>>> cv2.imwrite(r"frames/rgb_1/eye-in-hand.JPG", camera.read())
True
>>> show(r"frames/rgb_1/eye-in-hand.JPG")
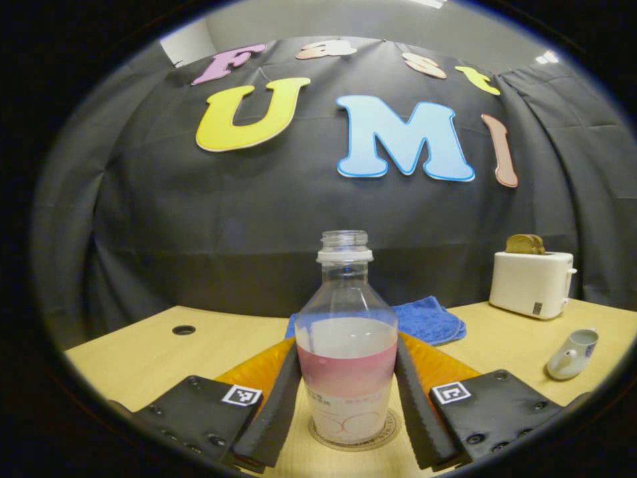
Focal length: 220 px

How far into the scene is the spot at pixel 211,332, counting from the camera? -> 398 mm
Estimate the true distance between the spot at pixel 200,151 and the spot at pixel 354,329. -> 654 mm
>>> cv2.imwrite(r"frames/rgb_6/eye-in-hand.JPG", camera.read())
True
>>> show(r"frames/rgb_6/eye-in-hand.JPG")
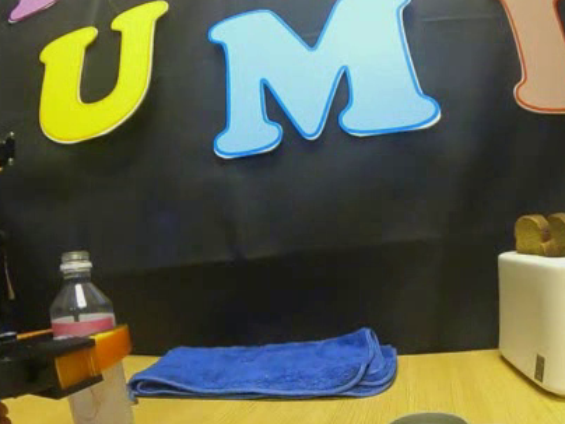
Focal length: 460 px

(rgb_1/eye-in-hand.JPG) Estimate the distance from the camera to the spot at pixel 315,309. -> 112 mm
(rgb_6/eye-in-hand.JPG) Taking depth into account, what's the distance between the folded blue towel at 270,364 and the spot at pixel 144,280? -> 275 mm
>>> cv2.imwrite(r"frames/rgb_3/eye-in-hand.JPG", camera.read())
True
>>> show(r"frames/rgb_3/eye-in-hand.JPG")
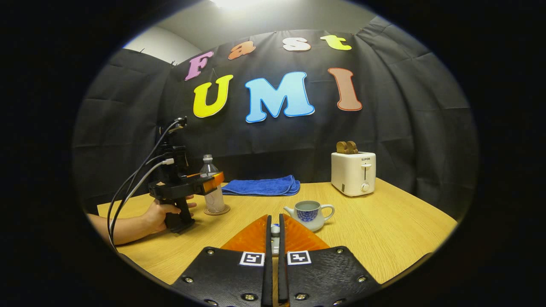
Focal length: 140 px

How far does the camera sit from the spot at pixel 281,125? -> 631 mm
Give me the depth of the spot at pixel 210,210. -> 360 mm
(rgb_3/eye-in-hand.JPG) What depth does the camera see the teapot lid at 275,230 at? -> 107 mm
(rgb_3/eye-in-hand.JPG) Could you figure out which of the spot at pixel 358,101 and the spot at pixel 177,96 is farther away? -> The spot at pixel 177,96
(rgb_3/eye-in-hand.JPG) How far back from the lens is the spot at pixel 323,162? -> 620 mm
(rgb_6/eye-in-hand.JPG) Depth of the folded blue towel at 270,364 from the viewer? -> 557 mm
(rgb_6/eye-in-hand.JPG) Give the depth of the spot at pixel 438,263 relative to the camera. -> 606 mm
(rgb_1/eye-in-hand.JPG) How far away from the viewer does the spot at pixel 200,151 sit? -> 509 mm
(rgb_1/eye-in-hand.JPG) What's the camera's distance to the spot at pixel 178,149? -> 512 mm
